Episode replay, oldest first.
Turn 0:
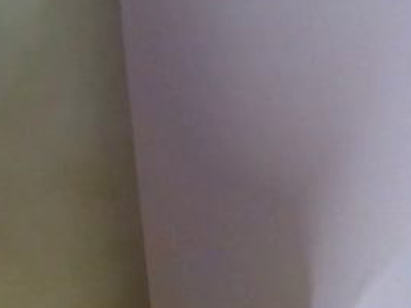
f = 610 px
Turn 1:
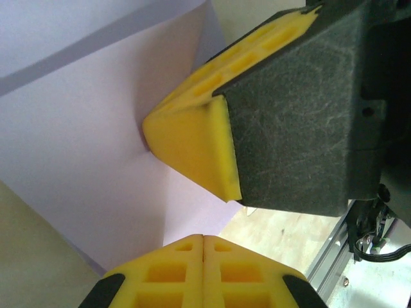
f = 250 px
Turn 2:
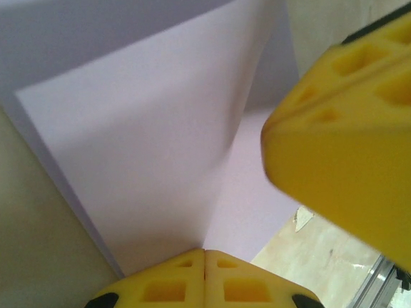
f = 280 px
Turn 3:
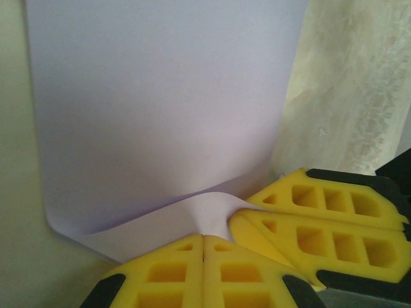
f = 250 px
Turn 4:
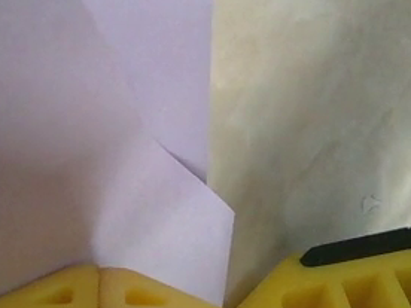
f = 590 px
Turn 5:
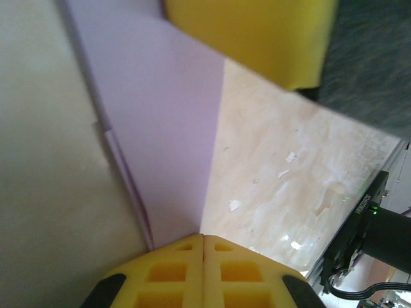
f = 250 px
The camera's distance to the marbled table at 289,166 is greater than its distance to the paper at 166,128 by 7 centimeters.
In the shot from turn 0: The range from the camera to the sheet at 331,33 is 9 centimeters.
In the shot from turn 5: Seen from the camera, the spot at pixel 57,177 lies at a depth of 5 centimeters.
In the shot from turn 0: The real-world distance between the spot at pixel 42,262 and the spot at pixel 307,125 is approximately 4 centimeters.
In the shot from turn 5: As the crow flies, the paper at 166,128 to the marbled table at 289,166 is 9 centimeters.
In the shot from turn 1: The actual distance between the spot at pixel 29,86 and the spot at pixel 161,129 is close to 4 centimeters.
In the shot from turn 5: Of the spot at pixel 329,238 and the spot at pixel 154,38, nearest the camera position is the spot at pixel 154,38.
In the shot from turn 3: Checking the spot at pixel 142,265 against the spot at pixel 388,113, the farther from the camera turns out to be the spot at pixel 388,113.
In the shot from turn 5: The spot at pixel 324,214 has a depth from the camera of 21 centimeters.
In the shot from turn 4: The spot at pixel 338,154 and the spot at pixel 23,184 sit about 11 centimeters from each other.
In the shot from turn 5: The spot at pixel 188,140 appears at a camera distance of 8 centimeters.
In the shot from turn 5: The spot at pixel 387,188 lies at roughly 46 centimeters from the camera.
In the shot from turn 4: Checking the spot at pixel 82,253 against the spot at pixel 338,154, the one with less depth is the spot at pixel 82,253.
